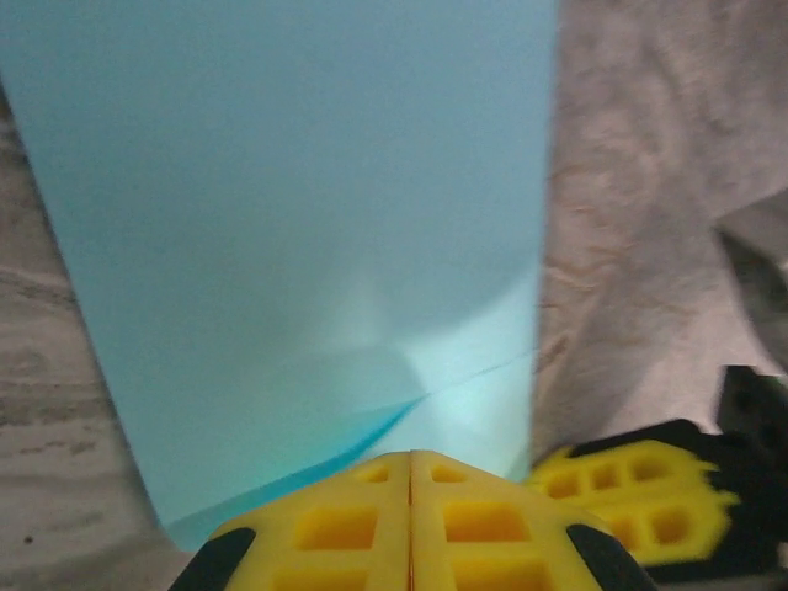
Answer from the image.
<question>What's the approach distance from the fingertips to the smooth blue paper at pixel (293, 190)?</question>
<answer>1.4 centimeters</answer>
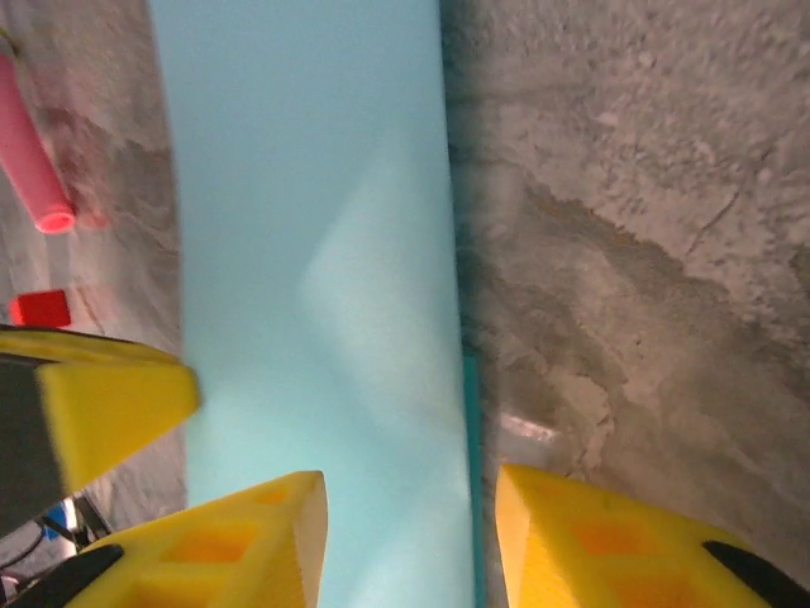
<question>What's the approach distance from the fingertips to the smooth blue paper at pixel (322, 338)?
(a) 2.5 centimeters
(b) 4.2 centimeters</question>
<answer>b</answer>
